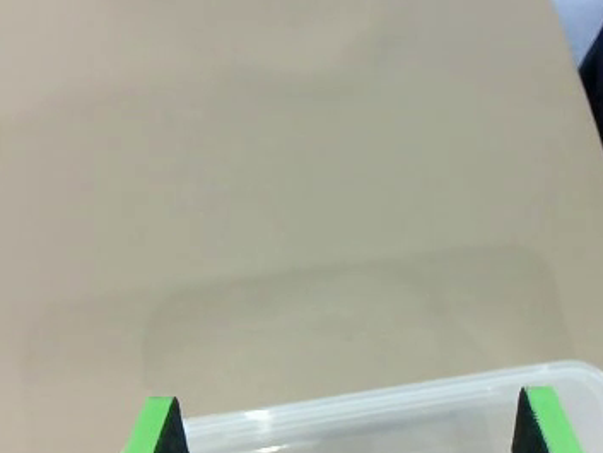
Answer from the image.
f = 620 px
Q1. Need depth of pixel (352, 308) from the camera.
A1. 19.1 in

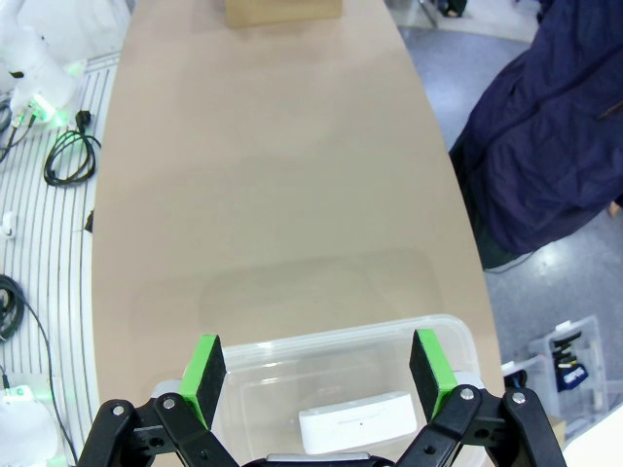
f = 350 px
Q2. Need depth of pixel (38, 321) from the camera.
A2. 21.4 in

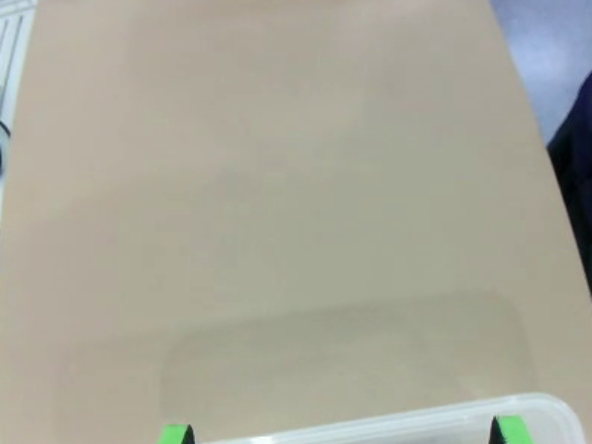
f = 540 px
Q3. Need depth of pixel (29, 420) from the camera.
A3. 17.9 in

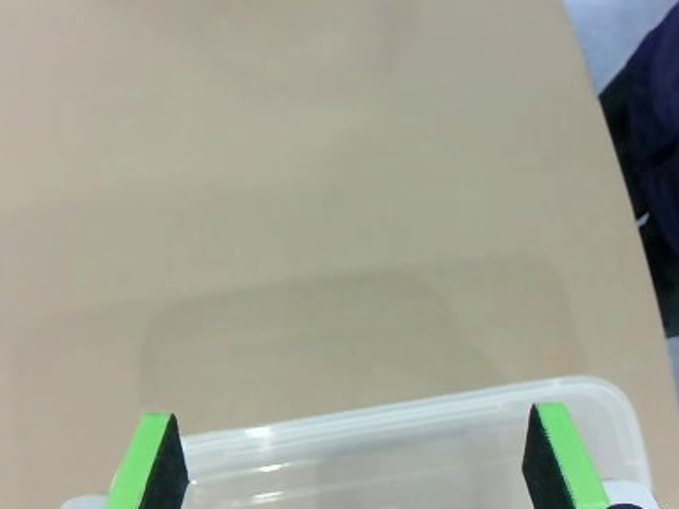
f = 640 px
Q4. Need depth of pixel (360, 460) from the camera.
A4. 18.2 in

